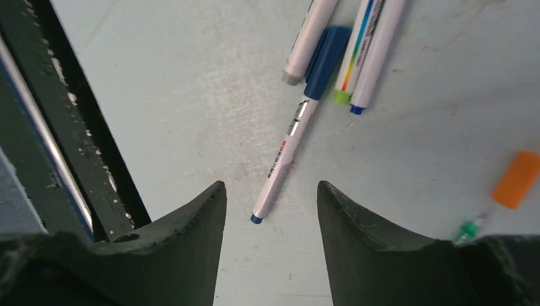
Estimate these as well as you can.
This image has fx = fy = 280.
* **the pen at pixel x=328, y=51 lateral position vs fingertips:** right 1.2 in
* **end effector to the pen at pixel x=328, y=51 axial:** 2.2 in
